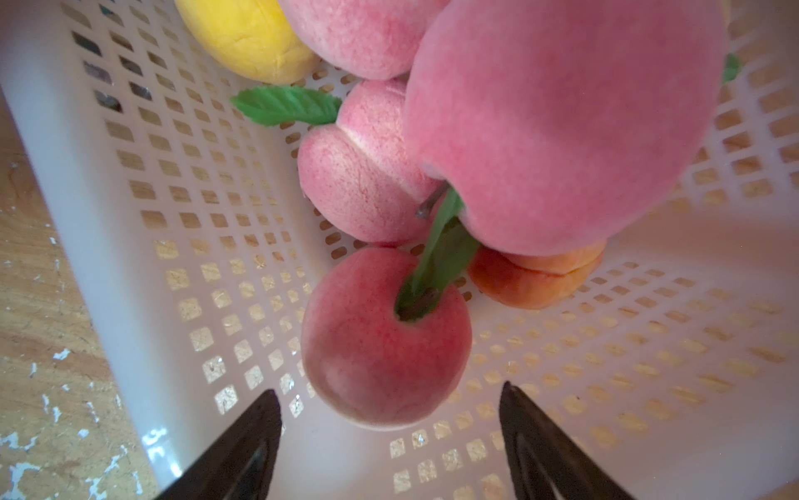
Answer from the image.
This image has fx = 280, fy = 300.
Is the robot's tool lined up with the reddish peach at (385, 338), allowing 32 mm of error? Return a boolean.
true
Project the fingertip-to-reddish peach at (385, 338) vector onto the approach axis: how long is it (millimeters)? A rough figure will do. Number only.
12
